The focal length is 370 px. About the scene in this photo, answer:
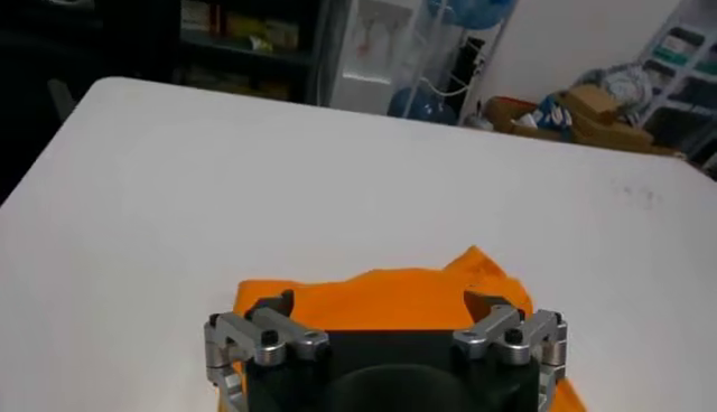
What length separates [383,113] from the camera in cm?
178.6

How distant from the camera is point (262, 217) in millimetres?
373

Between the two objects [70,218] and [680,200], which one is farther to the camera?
[680,200]

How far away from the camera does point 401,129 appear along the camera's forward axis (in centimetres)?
59.6

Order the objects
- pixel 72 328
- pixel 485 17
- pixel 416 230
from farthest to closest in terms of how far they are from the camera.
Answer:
pixel 485 17
pixel 416 230
pixel 72 328

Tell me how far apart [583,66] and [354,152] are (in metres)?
2.48

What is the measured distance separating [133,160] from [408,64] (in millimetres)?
1725

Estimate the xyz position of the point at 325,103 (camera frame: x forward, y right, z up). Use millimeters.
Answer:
(1761, -167, 498)

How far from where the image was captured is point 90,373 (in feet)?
0.77

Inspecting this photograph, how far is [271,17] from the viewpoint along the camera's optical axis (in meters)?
1.67

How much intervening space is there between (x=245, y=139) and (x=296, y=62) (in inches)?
49.18

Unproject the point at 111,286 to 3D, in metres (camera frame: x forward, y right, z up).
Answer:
(0.279, -0.191, -0.060)

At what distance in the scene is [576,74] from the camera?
2.37 m

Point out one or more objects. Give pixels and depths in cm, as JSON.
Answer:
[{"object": "shirt", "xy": [387, 297], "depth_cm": 32.5}]

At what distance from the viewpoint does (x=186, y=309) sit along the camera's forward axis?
0.28 m

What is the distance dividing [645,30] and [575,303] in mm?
2707

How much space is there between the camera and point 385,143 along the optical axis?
0.55 meters

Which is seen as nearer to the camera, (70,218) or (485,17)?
(70,218)
